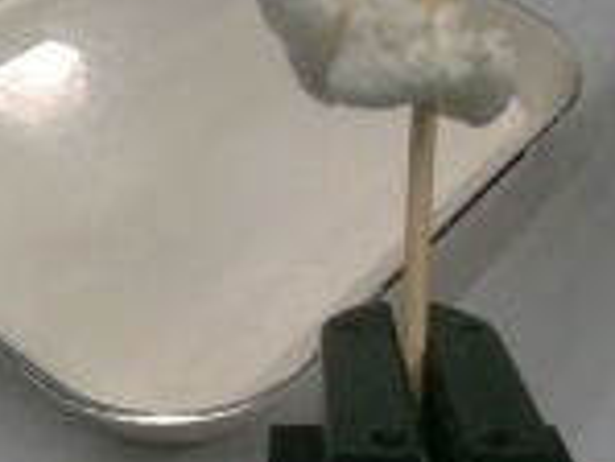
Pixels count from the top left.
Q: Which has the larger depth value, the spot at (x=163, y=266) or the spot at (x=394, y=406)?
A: The spot at (x=163, y=266)
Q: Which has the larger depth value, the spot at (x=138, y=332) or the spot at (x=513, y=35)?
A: The spot at (x=513, y=35)
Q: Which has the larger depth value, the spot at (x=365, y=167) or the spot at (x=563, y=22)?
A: The spot at (x=563, y=22)
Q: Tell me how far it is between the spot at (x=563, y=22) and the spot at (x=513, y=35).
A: 41mm
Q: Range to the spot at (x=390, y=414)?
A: 82mm
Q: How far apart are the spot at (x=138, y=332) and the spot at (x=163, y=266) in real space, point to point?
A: 17mm
